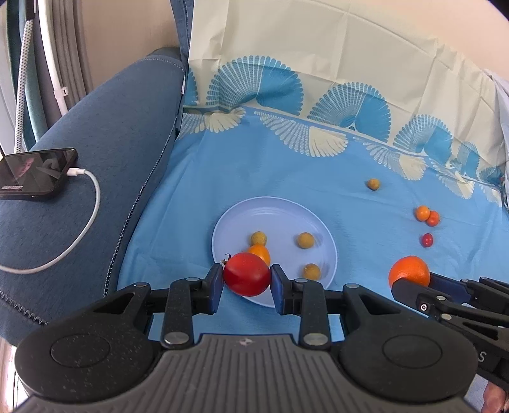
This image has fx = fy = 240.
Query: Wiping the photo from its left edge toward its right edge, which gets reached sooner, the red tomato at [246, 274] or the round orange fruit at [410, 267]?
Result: The red tomato
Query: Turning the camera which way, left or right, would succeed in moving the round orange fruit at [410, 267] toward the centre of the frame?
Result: Right
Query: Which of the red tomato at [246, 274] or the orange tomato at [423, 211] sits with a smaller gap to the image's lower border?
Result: The red tomato
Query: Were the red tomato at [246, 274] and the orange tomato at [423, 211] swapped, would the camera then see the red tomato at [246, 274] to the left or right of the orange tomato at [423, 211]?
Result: Right
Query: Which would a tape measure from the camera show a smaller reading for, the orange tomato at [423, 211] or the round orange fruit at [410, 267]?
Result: The round orange fruit
